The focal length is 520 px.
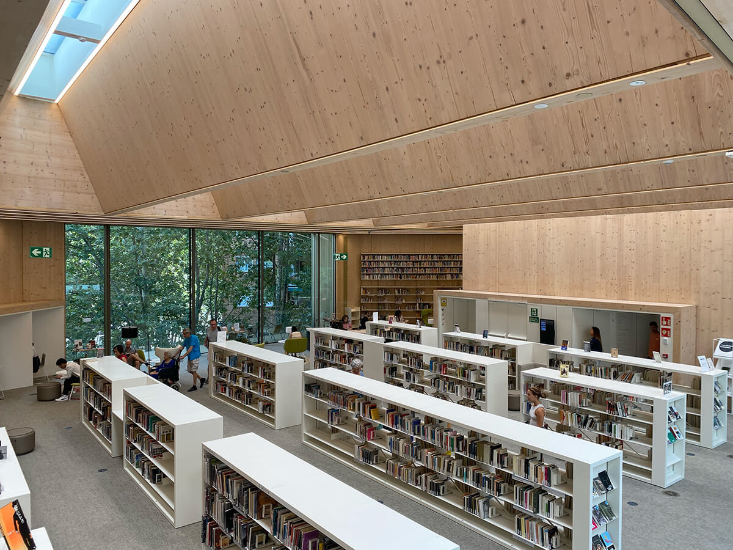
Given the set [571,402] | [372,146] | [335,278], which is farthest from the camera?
[335,278]

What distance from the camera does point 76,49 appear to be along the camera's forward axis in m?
7.68

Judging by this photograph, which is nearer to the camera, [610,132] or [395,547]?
[395,547]

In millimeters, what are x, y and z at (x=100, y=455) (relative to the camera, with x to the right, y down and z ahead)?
(-4232, 2871, 8305)

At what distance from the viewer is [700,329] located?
11.5 meters

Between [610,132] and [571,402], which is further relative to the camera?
[571,402]

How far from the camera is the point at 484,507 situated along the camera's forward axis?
19.2 feet

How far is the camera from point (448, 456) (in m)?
6.46

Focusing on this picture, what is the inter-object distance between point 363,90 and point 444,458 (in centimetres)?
438

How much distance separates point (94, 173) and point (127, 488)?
22.6ft

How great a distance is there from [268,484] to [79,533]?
9.57 feet

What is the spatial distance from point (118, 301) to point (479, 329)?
1031 centimetres

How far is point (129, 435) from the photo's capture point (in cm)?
764

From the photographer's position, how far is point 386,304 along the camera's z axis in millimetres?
19781

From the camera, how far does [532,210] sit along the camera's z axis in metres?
11.9

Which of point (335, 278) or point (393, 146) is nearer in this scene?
point (393, 146)

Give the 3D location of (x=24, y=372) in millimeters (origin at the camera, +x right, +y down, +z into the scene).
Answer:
(-8316, 2371, 12703)

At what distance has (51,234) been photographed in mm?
13273

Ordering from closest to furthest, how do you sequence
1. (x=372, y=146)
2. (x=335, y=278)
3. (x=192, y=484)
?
(x=372, y=146)
(x=192, y=484)
(x=335, y=278)

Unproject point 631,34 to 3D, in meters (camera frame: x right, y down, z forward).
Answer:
(1.65, -1.49, 3.24)

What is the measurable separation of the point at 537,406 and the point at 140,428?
5673 millimetres

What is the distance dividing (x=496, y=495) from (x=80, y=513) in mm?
4948

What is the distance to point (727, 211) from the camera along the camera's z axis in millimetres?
11234
